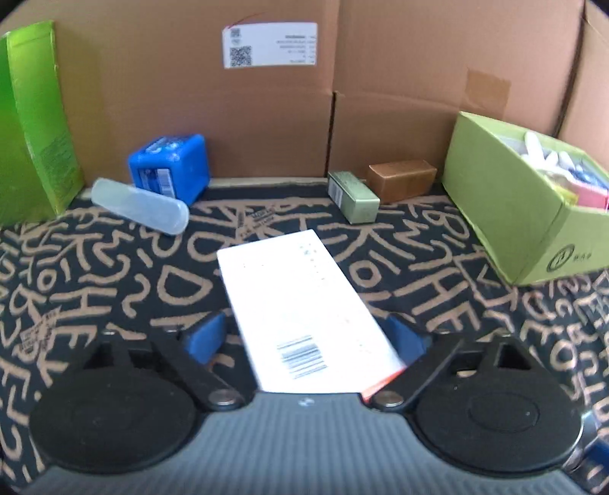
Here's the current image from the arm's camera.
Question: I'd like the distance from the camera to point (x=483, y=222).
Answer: 22.2 centimetres.

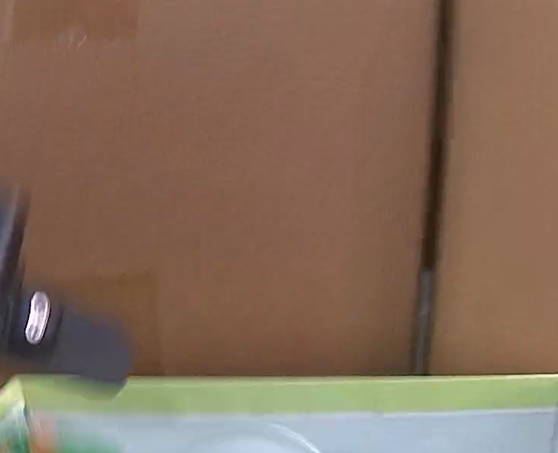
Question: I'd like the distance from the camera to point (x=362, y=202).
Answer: 26.1 centimetres.

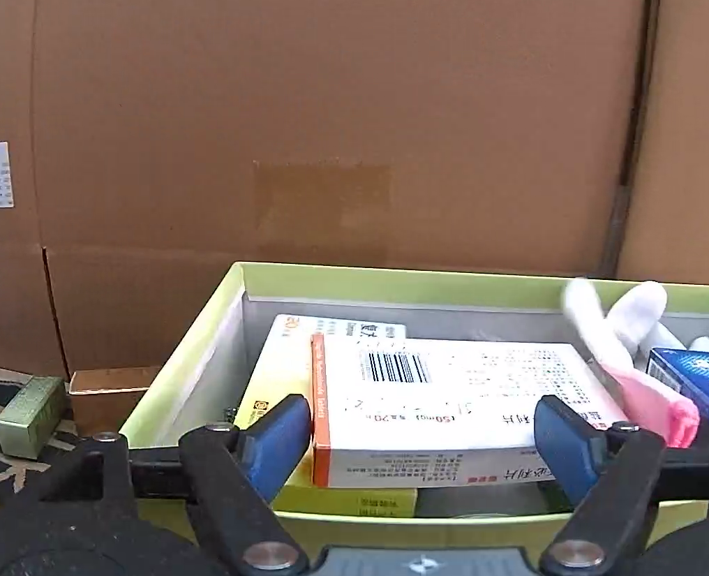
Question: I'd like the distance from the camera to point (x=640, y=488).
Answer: 6.7 centimetres.

